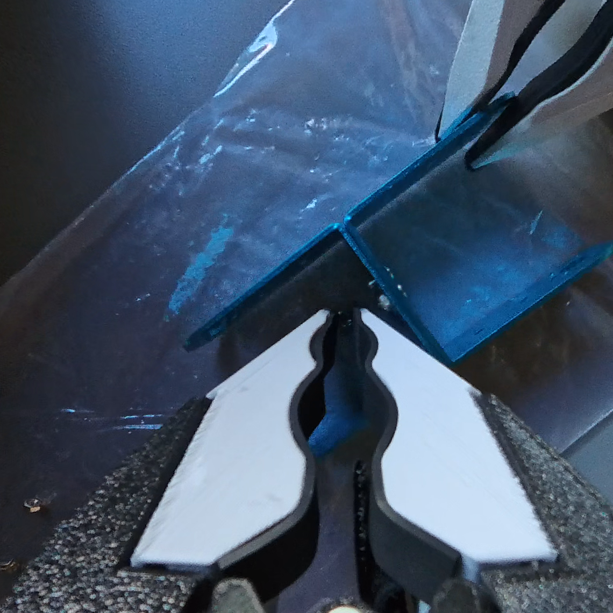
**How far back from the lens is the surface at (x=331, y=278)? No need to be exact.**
~0.16 meters

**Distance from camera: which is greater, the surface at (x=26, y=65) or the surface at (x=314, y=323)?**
The surface at (x=26, y=65)

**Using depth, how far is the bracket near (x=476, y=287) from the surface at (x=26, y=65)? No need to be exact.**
~0.18 meters

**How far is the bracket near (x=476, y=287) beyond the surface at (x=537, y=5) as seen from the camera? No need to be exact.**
~0.04 meters

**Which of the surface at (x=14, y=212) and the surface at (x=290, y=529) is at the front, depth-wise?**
The surface at (x=290, y=529)

